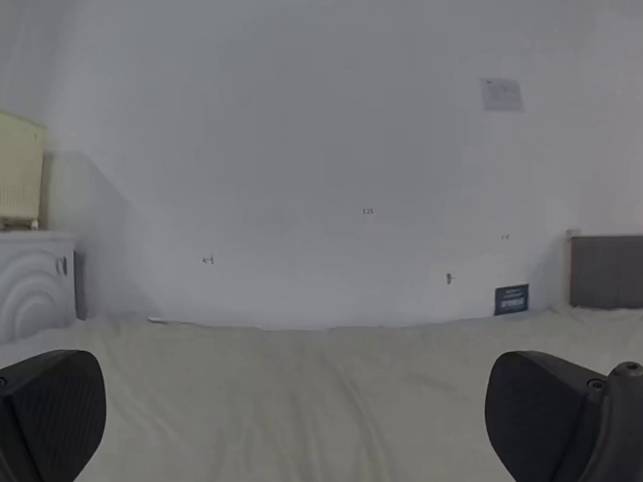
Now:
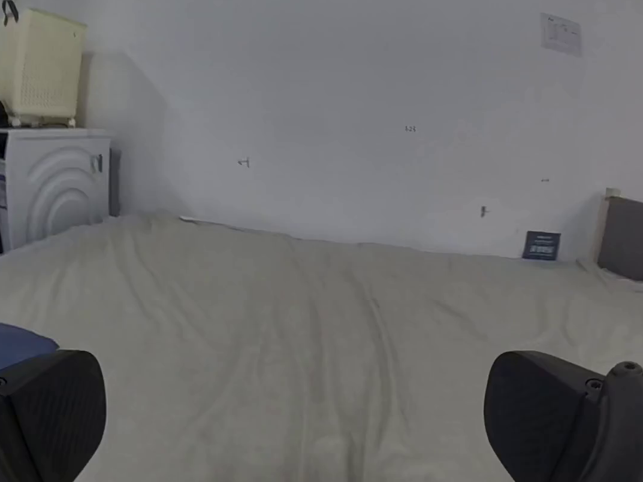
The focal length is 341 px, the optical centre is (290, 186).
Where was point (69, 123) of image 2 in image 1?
[33, 224]
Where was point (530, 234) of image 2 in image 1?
[498, 291]
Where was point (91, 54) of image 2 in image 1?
[52, 154]
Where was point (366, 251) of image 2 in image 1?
[338, 335]
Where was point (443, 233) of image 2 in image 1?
[412, 305]
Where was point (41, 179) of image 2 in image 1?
[7, 282]
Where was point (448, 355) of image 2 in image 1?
[433, 424]
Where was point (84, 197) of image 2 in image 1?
[51, 300]
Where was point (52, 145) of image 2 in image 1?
[16, 248]
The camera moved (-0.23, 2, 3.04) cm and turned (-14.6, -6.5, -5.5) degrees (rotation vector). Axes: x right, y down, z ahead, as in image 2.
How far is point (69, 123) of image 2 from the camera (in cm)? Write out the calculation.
Same point in image 1: (33, 224)
Lens distortion: too large to triangulate
Depth by eye ≈ 135.0 cm
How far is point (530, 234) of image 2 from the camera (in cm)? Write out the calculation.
Same point in image 1: (498, 291)
Lens distortion: too large to triangulate
Depth by eye ≈ 118.0 cm
